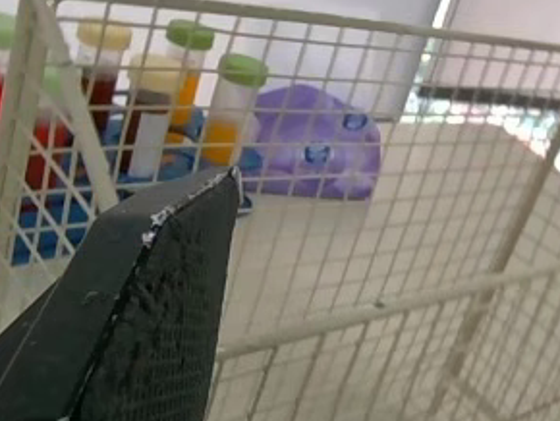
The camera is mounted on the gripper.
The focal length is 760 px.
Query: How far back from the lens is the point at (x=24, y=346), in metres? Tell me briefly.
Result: From the lens, the point at (x=24, y=346) is about 0.067 m away.
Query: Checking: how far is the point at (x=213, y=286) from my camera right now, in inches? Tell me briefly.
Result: Measured from the camera, the point at (x=213, y=286) is 3.7 in away.
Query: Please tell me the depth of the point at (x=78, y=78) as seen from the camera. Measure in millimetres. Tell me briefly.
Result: Looking through the camera, the point at (x=78, y=78) is about 173 mm away.
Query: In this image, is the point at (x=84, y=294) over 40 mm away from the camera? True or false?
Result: true
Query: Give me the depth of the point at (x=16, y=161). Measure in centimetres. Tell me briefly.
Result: The point at (x=16, y=161) is at a depth of 20.7 cm.
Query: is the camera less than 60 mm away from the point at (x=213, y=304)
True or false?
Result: false
